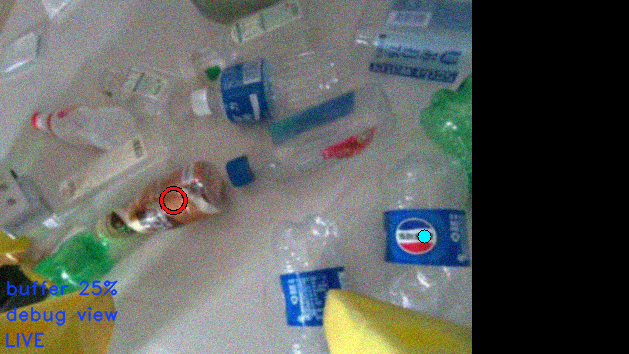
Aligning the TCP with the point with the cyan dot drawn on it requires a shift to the right.
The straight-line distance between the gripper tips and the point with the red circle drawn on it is 228 millimetres.
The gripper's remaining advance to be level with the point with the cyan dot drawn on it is 122 millimetres.
